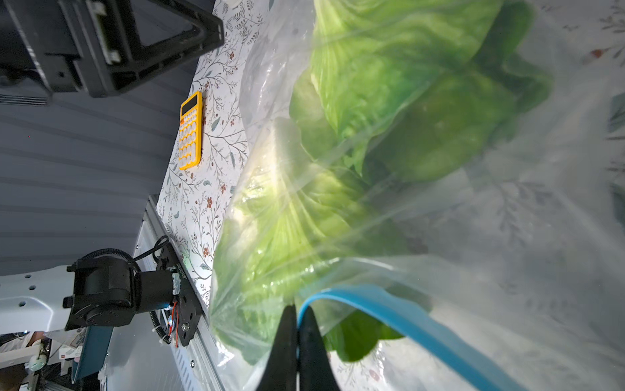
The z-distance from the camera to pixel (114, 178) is 52.7 cm.
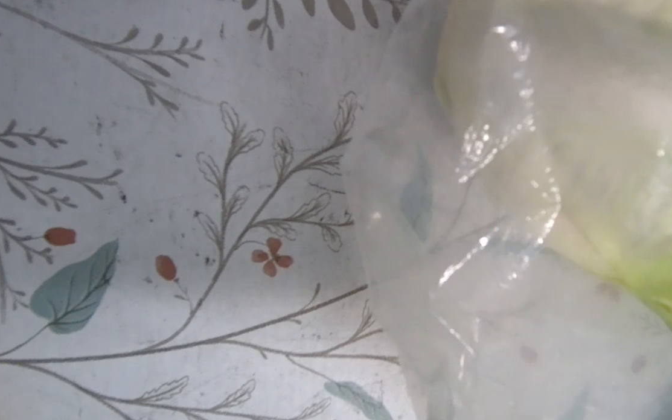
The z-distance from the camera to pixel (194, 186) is 14.4 cm.
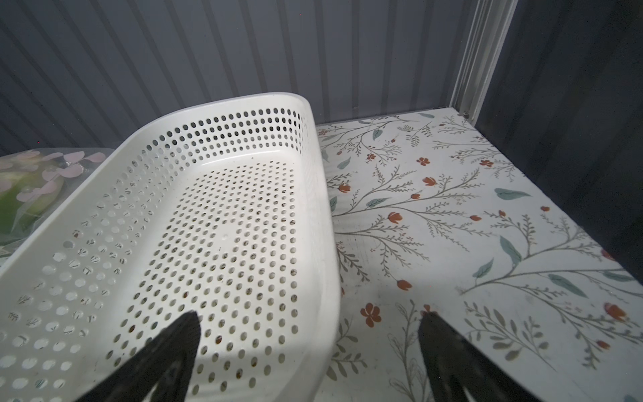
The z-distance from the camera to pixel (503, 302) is 17.9 cm.
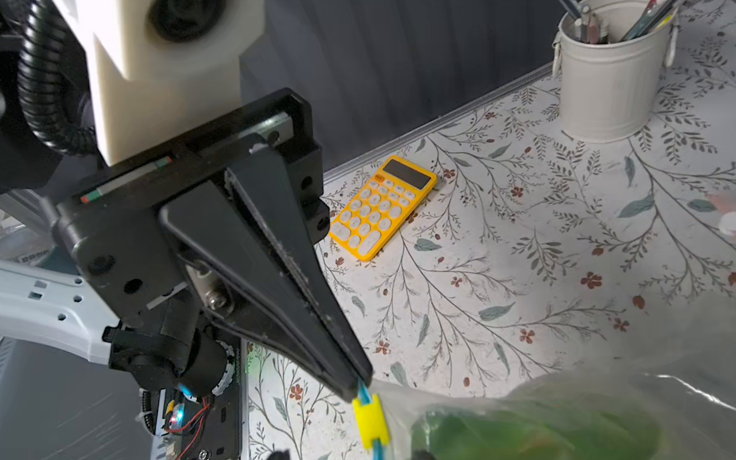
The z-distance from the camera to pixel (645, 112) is 43.2 cm.
